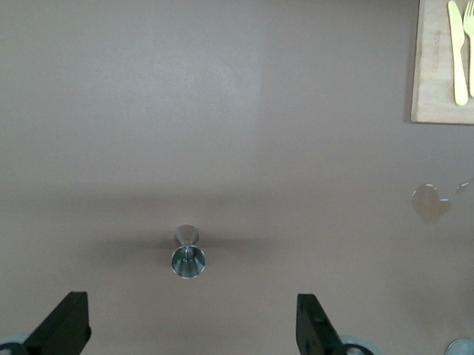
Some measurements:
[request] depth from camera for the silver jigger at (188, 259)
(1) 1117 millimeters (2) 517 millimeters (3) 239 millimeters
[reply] 2
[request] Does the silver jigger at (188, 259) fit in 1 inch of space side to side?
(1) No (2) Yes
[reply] 1
